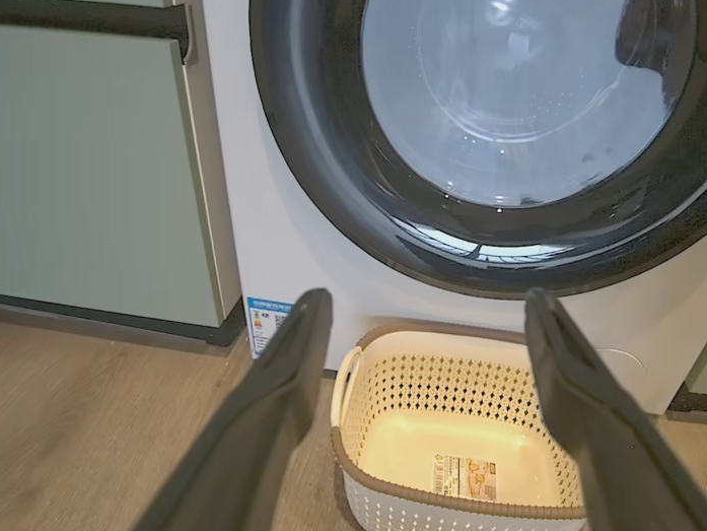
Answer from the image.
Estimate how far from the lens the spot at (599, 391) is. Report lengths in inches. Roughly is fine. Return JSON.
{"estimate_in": 3}
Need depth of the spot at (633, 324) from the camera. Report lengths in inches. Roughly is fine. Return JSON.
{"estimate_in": 23}
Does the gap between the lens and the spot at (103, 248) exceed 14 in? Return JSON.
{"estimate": true}
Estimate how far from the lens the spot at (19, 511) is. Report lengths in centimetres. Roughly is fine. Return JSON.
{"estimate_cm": 65}
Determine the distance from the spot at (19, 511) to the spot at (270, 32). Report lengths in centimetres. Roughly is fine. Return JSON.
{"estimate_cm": 62}
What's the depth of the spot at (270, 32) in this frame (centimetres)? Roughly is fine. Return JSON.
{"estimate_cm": 44}
